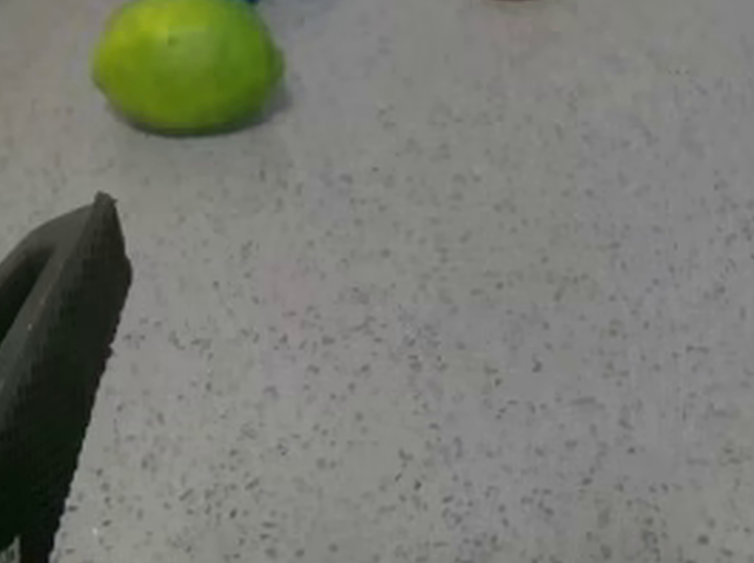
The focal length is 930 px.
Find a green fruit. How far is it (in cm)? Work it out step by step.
Pixel: (183, 58)
Edge pixels: (109, 21), (267, 100)
Size in pixels = √((267 - 109)² + (100 - 21)²) = 177 px
Actual size ≈ 7.7 cm
Distance from the camera = focal length · actual size / size in pixels = 930 · 7.7 / 177 = 40.5 cm
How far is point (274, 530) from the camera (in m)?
0.289
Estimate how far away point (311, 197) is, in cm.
40.4
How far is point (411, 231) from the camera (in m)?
0.387
